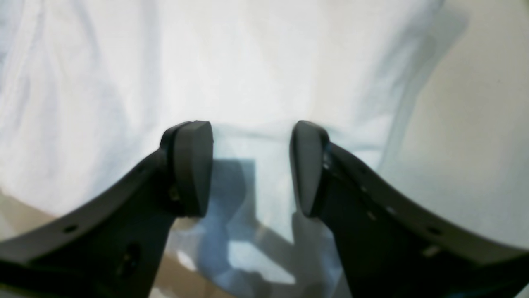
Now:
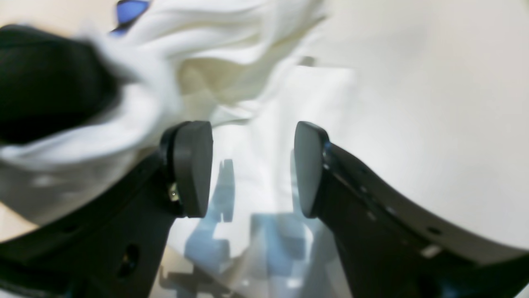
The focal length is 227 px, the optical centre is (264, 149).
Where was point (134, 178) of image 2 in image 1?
on the gripper
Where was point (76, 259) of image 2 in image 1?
on the gripper
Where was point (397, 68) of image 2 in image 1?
out of view
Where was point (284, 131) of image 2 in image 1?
[235, 30]
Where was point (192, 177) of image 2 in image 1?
on the gripper
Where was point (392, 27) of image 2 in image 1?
out of view
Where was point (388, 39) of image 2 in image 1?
out of view
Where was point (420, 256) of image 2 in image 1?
on the gripper
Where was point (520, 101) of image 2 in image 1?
out of view
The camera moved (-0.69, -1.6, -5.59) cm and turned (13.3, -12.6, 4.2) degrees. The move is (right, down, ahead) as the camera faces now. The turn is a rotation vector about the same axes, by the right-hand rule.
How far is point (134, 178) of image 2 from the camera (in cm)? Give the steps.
Same point in image 1: it moves with the camera, so can't triangulate
Depth ≈ 7.5 cm
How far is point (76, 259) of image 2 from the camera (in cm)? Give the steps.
Same point in image 1: it moves with the camera, so can't triangulate
Depth ≈ 4.8 cm
